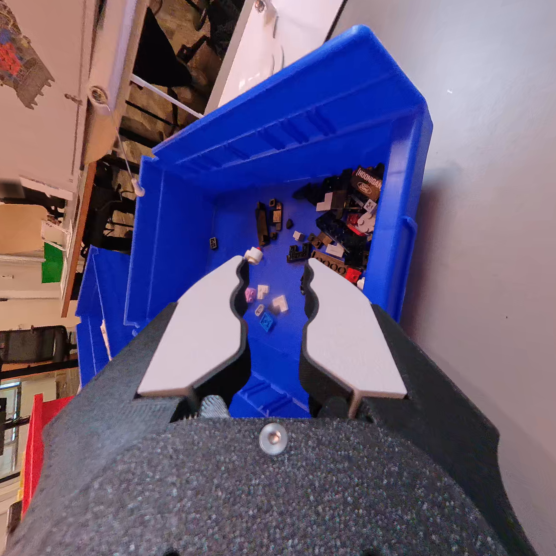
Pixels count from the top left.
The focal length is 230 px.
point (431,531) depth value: 3.8 cm
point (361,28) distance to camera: 10.0 cm
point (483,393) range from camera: 14.2 cm
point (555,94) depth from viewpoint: 12.8 cm
